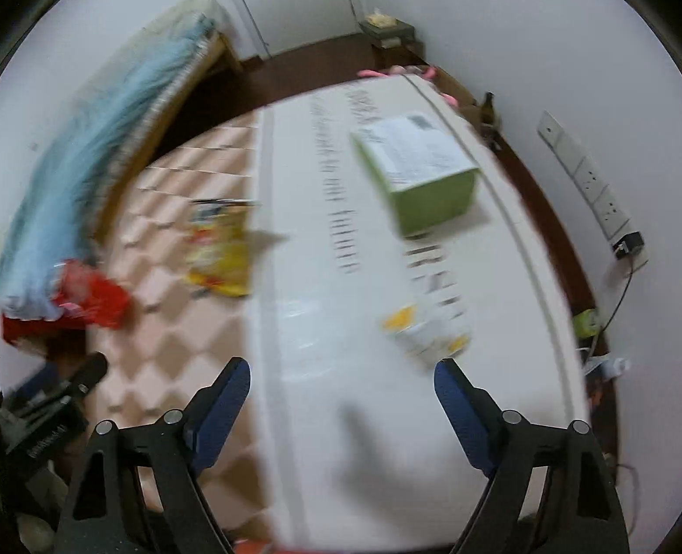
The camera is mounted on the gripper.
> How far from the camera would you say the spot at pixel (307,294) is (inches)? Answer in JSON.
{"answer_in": 8.6}
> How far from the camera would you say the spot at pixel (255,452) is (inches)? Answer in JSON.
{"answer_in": 6.8}
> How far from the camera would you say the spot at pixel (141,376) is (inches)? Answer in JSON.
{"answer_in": 8.8}
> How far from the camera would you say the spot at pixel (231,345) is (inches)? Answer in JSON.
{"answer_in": 8.5}
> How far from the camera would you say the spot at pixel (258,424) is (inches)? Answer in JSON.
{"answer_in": 7.2}
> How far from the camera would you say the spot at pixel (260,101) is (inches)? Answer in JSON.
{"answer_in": 49.5}
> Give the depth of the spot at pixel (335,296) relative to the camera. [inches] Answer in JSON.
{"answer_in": 8.4}
